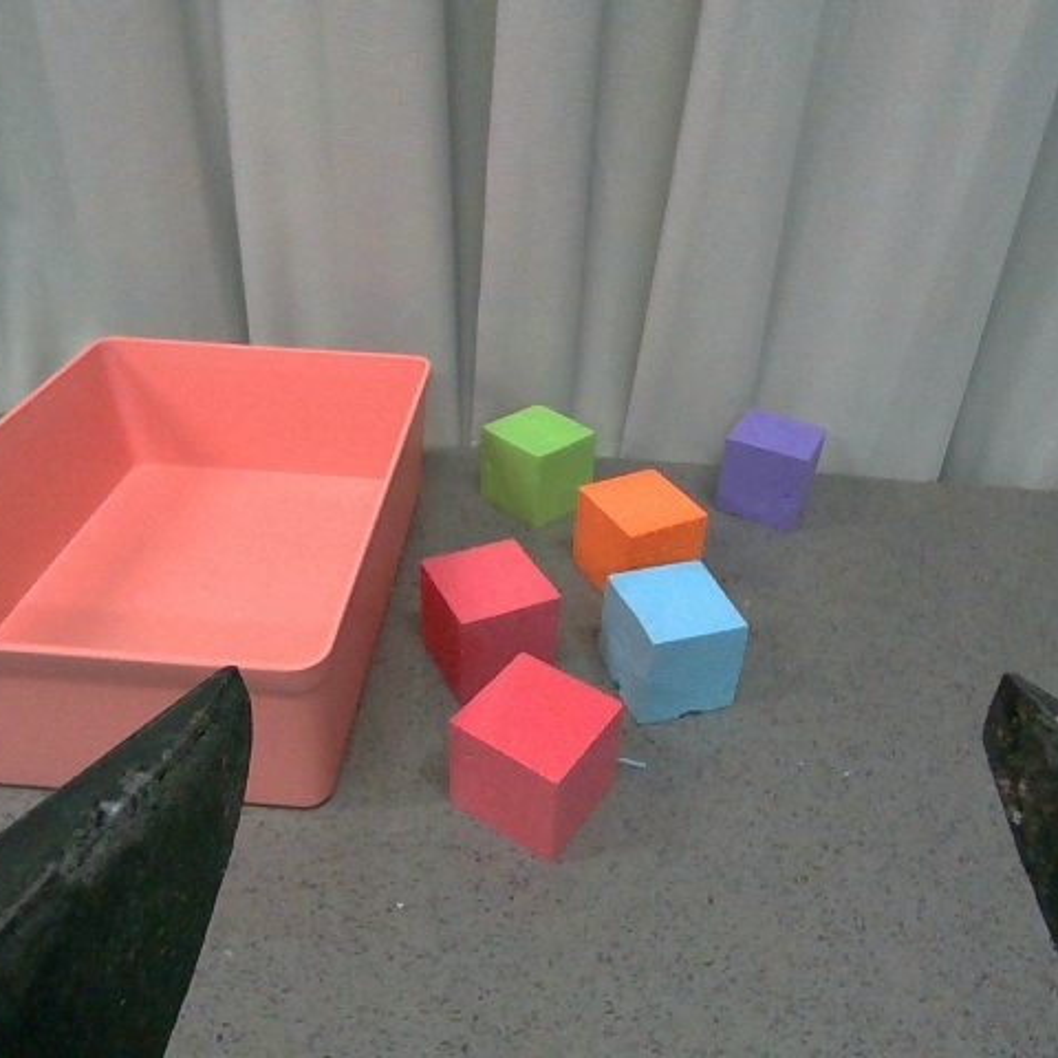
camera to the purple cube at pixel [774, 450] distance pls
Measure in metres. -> 0.629
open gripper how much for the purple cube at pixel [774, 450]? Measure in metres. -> 0.065
